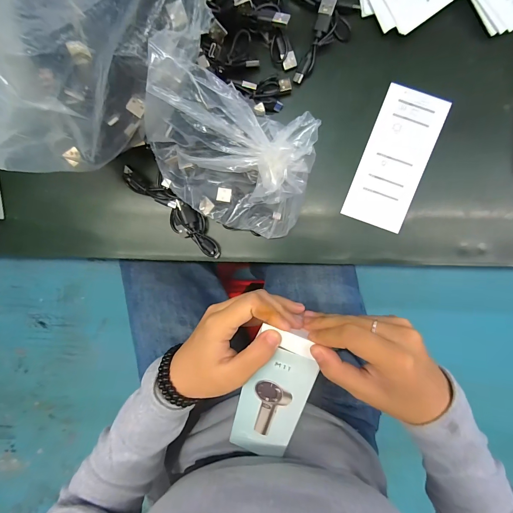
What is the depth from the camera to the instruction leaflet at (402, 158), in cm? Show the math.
Edges: (421, 91), (368, 224)
Physical span across the line of sight: about 12.7 cm
Span in pixels = sqrt((421 - 368)^2 + (224 - 91)^2) = 143 px
Focal length: about 290 px
Distance from the camera = focal length * physical span / span in pixels = 290 * 12.7 / 143 = 25.8 cm
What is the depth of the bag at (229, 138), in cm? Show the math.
Edges: (155, 34), (285, 235)
Physical span across the line of sight: about 18.2 cm
Span in pixels = sqrt((285 - 155)^2 + (235 - 34)^2) = 239 px
Distance from the camera = focal length * physical span / span in pixels = 290 * 18.2 / 239 = 22.1 cm
